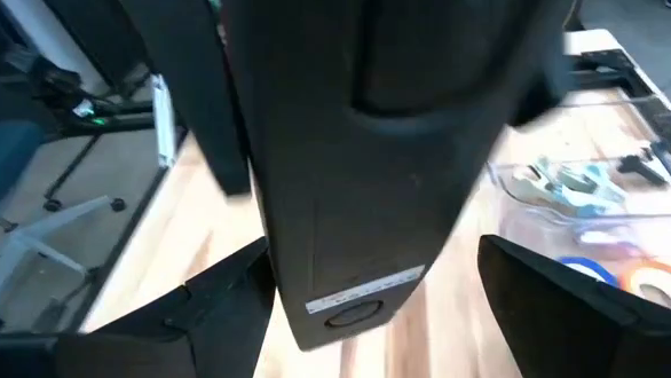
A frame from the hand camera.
Let me know the depth of the spot at (x=18, y=128).
1.673 m.
Relative to the camera, is the spot at (x=663, y=123) nearer than the spot at (x=48, y=173)?
Yes.
Is the spot at (x=31, y=243) nearer the camera than the spot at (x=584, y=102), or is it the reverse?
The spot at (x=584, y=102).
In this picture, how far from the camera is the spot at (x=156, y=235)?
0.529 m.
how far is it the spot at (x=31, y=243) to the spot at (x=663, y=123)
2.267 m.
the depth at the spot at (x=77, y=373)?
0.038 m.
